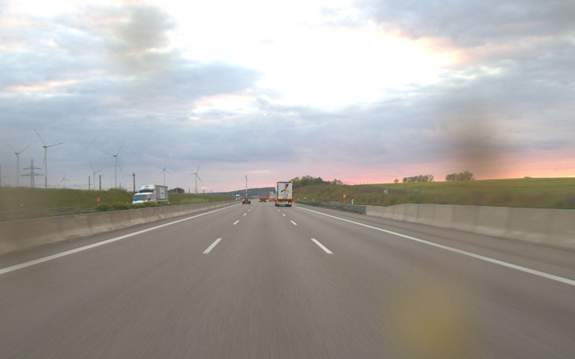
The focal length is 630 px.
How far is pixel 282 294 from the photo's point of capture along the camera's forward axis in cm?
957

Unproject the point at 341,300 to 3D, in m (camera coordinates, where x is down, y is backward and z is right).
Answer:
(1.70, -9.20, 0.79)

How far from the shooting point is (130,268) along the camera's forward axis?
12.8 metres

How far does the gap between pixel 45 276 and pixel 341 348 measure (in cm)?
717

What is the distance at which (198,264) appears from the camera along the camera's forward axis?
13640 millimetres

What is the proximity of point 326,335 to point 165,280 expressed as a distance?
16.5ft

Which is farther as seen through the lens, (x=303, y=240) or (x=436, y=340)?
(x=303, y=240)

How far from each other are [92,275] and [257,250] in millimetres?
6396

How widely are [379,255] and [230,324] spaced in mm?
9717

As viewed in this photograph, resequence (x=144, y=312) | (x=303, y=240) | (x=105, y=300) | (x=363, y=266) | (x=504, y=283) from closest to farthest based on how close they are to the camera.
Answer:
(x=144, y=312), (x=105, y=300), (x=504, y=283), (x=363, y=266), (x=303, y=240)

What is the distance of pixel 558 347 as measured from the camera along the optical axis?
6435 millimetres

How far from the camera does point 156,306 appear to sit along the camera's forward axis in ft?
27.4

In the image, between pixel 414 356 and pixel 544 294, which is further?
pixel 544 294

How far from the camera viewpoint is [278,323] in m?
7.43

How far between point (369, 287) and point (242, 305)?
2743 millimetres

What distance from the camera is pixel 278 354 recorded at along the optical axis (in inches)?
231

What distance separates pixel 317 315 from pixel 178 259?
725cm

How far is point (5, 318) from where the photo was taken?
24.4 feet

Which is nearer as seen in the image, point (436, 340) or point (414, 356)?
point (414, 356)

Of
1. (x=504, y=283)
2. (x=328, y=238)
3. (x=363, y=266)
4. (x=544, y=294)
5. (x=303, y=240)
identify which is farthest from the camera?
(x=328, y=238)

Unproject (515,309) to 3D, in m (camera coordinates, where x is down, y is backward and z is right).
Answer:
(1.71, -8.62, 3.12)

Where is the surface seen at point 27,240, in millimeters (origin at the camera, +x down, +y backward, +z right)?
(1590, -16908, -7100)

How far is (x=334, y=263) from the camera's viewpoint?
1415 centimetres
